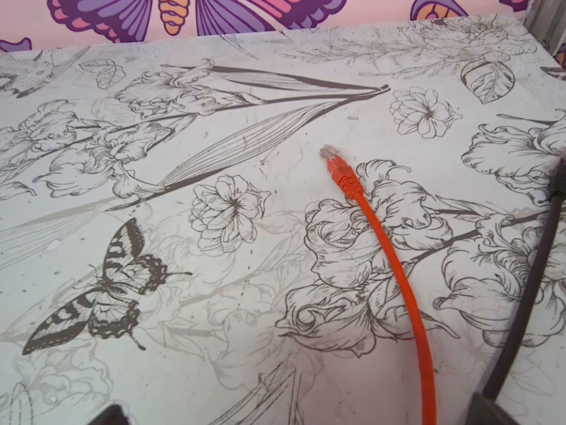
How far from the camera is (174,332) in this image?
0.625 ft

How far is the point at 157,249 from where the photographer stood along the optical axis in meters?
0.226

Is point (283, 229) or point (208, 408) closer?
point (208, 408)

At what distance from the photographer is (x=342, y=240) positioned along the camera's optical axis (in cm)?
21.7

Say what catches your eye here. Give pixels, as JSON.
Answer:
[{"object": "orange cable", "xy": [414, 299]}, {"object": "black cable", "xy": [538, 273]}]

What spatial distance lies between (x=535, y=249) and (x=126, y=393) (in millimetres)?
237

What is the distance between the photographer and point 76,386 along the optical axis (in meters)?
0.177

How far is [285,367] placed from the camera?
0.173 meters

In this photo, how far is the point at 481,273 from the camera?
0.194 metres

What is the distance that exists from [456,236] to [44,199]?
286 mm

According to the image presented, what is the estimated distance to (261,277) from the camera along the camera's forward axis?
206 mm

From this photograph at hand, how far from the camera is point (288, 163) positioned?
0.264 metres

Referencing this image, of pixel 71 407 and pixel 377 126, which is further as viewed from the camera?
pixel 377 126

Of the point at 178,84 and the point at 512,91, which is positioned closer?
the point at 512,91

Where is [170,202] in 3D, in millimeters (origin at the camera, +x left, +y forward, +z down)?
(78, 250, -6)

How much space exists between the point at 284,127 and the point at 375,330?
0.172 meters

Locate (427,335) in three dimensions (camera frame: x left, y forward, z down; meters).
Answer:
(-0.075, 0.175, 0.060)

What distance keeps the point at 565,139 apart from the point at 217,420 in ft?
0.969
